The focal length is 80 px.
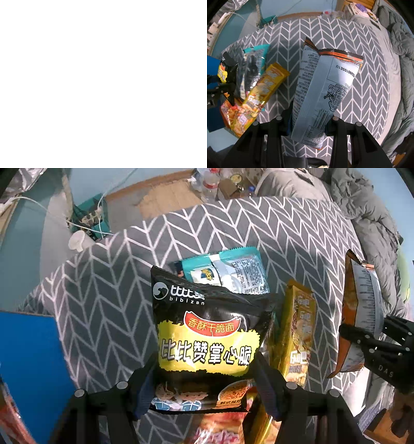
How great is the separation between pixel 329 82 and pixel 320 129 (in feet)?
0.159

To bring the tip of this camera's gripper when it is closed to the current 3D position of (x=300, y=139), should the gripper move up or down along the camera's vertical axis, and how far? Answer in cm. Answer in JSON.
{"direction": "down", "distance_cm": 2.8}

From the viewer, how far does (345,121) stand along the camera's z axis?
0.494 feet

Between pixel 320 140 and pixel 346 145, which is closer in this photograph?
pixel 346 145

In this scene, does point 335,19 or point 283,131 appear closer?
point 283,131

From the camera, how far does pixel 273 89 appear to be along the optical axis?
0.138m

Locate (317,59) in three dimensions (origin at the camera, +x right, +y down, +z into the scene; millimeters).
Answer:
(10, -23, 73)

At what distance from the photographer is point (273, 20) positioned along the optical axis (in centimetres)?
85.2

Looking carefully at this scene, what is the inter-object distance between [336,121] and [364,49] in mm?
199

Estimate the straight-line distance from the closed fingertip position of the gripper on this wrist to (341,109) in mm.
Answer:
80

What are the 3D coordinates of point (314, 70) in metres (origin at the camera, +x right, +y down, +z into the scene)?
(0.007, -0.012, 0.073)

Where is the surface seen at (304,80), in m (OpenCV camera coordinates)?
(-0.002, -0.003, 0.077)

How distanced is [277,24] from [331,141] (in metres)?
0.353

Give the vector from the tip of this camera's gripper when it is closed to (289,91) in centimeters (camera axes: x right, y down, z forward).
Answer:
(-3.7, -2.1, 3.5)

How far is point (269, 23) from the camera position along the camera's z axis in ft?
2.810

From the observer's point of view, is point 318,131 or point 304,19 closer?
point 318,131

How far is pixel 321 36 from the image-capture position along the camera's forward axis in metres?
0.168

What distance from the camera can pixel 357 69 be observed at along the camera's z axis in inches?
2.54

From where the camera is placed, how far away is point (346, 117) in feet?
0.496

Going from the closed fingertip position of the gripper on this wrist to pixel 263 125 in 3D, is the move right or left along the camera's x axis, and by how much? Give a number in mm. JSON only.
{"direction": "left", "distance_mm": 46}

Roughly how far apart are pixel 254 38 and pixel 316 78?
250mm

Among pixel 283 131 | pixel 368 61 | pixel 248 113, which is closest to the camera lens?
pixel 283 131

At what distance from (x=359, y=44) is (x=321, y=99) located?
7.73 inches

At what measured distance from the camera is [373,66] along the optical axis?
0.153 m

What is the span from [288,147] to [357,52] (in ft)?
0.968

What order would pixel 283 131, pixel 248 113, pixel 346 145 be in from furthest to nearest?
pixel 248 113 > pixel 283 131 > pixel 346 145

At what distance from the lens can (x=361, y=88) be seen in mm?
153
